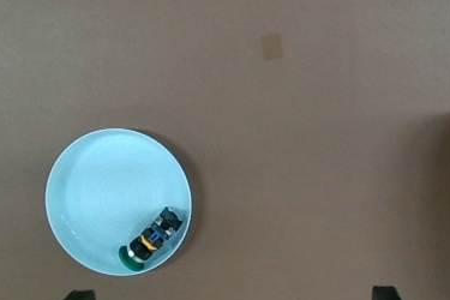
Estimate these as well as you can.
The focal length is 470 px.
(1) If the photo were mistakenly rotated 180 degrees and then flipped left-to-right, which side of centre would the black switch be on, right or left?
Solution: left
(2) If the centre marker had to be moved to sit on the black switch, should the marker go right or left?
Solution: left
